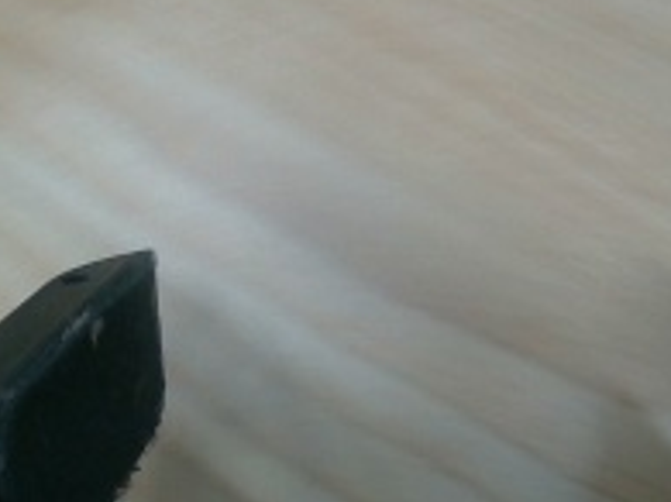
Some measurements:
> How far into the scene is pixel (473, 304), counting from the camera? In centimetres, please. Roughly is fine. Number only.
12
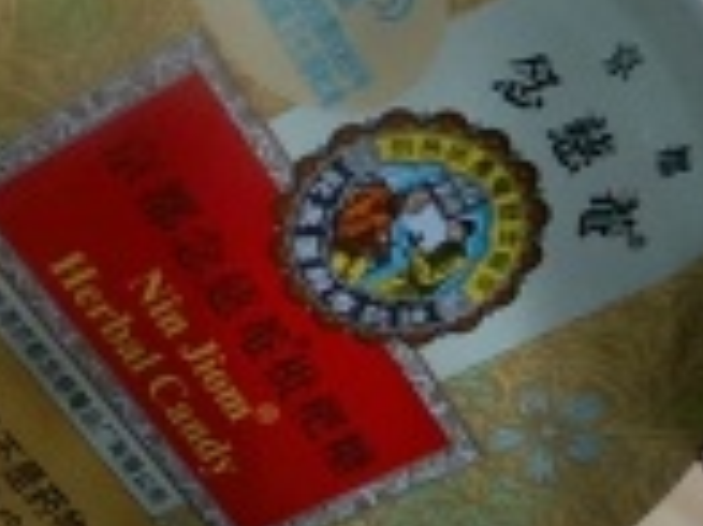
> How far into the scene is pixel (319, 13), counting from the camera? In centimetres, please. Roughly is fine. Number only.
7
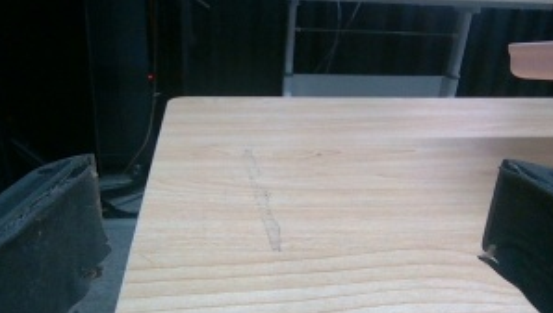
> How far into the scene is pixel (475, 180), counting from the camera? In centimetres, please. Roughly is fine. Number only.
36
